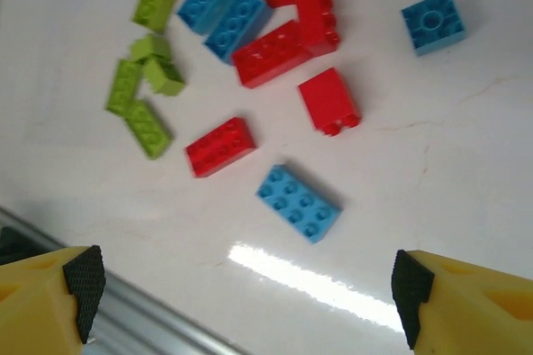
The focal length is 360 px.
**Suppose a gust pushed the light-blue lego at 436,26 rightward in the camera's view. Would that bring it nearer to the blue brick at 295,202 side to side?**
no

**If this picture were rotated 90 degrees clockwise, which of the light-blue lego at 436,26 or the red lego at 331,107 would be further left?**
the red lego

**From the camera's angle, does the blue brick at 295,202 head right if it's pushed at the light-blue lego at 436,26?**
yes

**If this photo were flipped horizontally, would the red lego at 331,107 appear on the left or right side of the gripper?**
left

